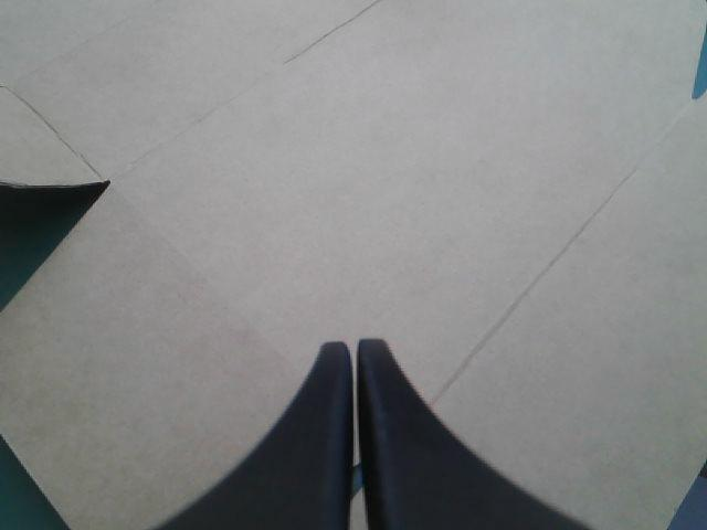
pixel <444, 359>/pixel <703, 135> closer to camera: pixel <444, 359>
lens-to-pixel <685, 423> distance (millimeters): 207
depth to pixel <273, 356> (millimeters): 212
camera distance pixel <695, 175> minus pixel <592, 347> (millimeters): 42
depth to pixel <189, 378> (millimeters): 206
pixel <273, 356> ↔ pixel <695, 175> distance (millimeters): 213
